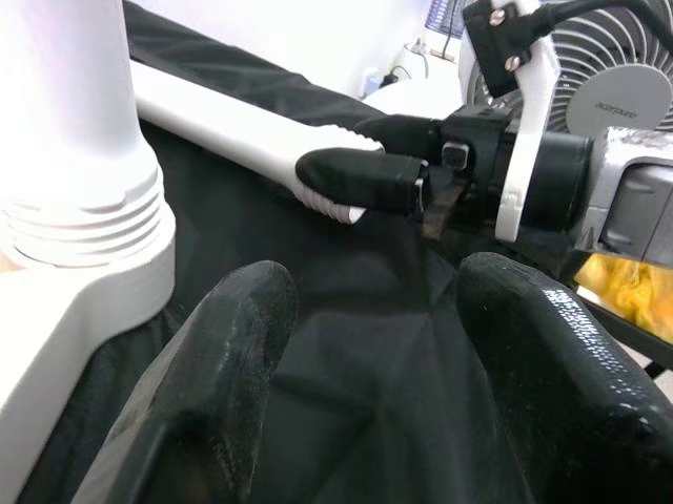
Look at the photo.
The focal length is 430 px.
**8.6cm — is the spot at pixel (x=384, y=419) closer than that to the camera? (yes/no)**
No.

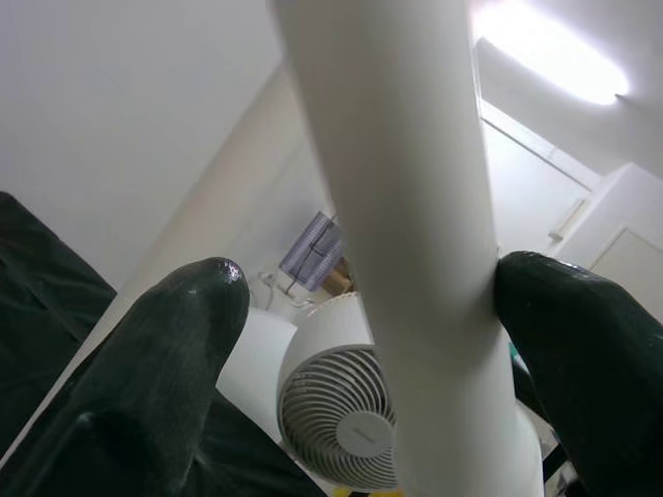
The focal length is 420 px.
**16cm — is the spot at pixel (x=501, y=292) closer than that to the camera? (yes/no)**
Yes.

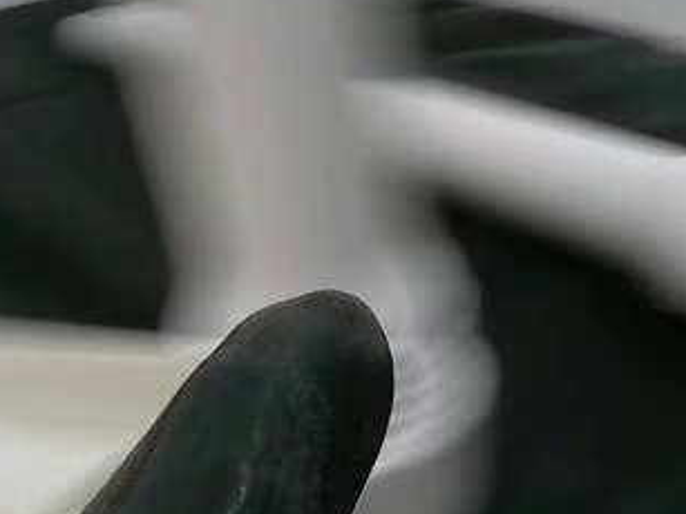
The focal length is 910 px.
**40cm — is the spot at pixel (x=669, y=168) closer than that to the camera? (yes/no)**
Yes.

